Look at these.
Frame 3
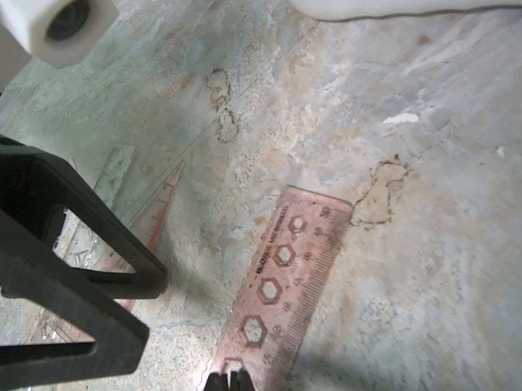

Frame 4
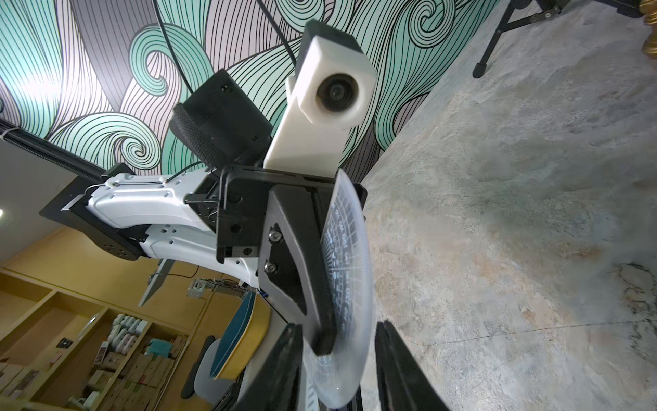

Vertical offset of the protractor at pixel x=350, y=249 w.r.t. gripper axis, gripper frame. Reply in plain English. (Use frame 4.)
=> Nudge it 0.034 m up.
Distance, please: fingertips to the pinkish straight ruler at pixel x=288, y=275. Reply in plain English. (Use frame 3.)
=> Close to 0.043 m.
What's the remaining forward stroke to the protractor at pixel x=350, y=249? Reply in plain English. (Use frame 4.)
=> About 0.009 m along the axis.
